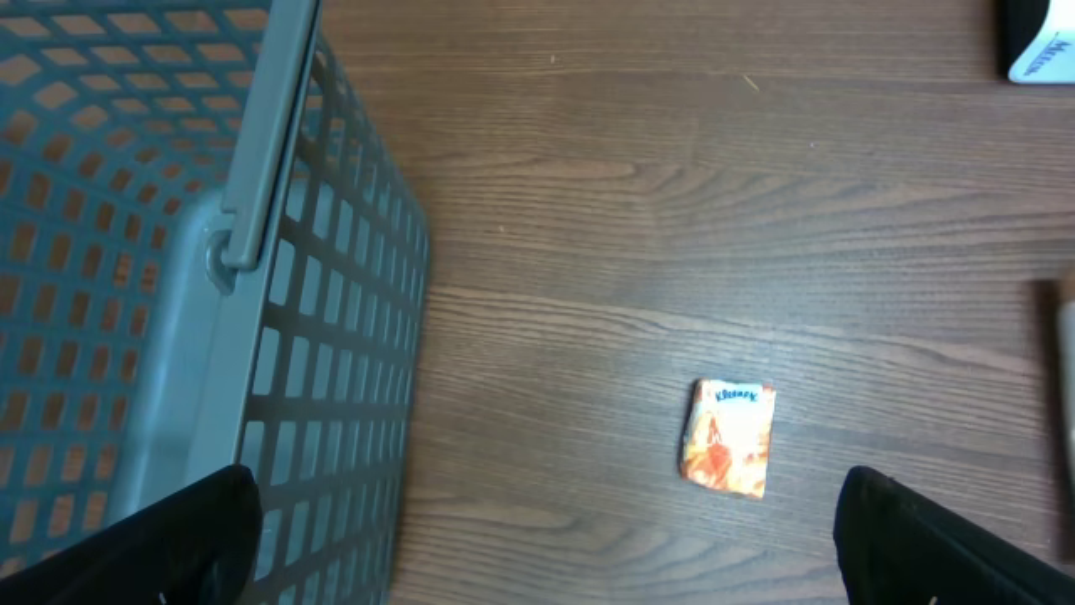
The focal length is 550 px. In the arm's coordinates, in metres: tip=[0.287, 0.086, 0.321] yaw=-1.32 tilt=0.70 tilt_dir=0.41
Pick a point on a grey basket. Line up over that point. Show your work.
Grey basket: at (274, 378)
Where the gripper would land: (597, 451)
Error right in the image ≈ -0.129 m
Error up in the image ≈ 0.034 m
Image right, in the arm's axes = (cos(yaw), sin(yaw)) = (cos(-1.32), sin(-1.32)) = (0.248, -0.969)
Image up, in the arm's axes = (-sin(yaw), cos(yaw)) = (0.969, 0.248)
Move = error right × image right + error up × image up = -0.129 × (0.248, -0.969) + 0.034 × (0.969, 0.248) = (0.001, 0.133) m
Goal = tip + move = (0.287, 0.086) + (0.001, 0.133) = (0.288, 0.219) m
Distance to move = √(0.001² + 0.133²) = 0.133 m
Lined up before the move (within 0.02 m)? 0.133 ≥ 0.02, so no
